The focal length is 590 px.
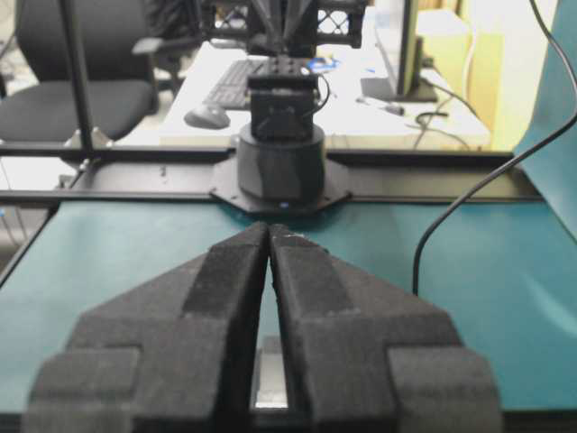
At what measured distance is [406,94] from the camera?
128.4cm

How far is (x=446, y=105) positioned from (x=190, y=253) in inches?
30.42

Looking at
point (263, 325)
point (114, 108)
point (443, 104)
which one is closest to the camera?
point (263, 325)

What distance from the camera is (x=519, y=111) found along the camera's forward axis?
5.561 feet

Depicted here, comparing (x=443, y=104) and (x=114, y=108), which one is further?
(x=114, y=108)

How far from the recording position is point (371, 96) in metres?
1.293

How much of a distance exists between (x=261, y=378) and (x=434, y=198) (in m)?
0.455

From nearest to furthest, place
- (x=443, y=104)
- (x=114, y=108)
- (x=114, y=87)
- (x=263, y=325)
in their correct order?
(x=263, y=325) → (x=443, y=104) → (x=114, y=108) → (x=114, y=87)

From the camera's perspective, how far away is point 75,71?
0.881m

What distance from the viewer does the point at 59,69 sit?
210.1 centimetres

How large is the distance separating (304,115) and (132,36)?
5.035 ft

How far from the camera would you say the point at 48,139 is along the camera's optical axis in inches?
65.47

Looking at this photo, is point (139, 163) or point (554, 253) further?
point (139, 163)

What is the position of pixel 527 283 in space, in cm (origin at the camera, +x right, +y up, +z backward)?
(28.0, -6.9, -67.6)

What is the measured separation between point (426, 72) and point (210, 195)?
2.931ft

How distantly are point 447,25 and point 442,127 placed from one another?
865 millimetres

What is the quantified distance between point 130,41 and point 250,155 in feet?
4.890

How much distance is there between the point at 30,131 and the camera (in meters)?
1.709

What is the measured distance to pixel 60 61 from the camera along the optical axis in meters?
2.085

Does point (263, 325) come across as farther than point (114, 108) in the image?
No

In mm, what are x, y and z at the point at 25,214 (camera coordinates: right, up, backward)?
(-355, 13, -801)

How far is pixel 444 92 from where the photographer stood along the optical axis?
1.335 meters

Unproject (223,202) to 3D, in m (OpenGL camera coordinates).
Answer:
(-0.086, 0.030, -0.813)
